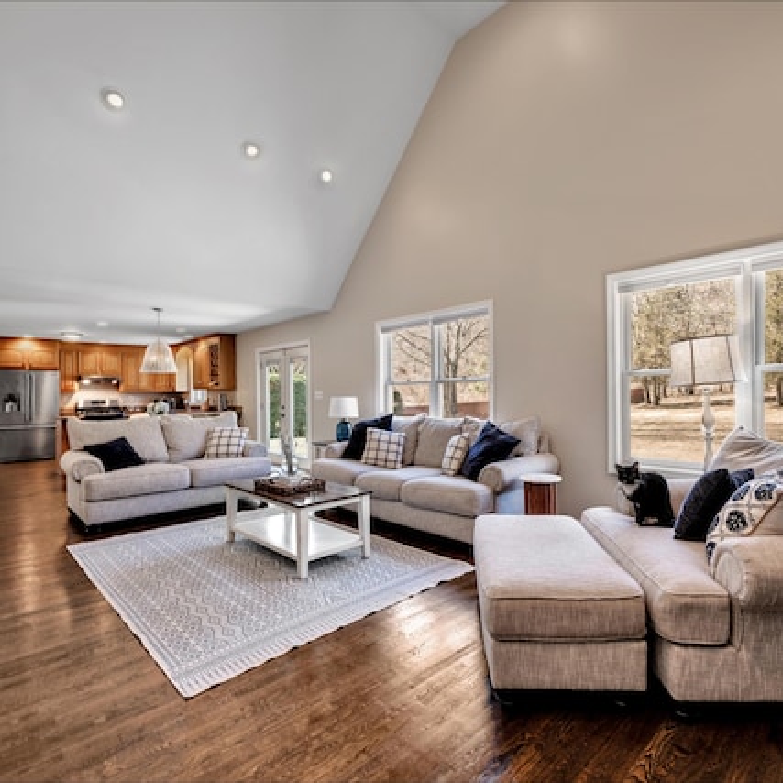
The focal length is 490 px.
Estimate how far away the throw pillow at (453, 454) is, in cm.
415.2
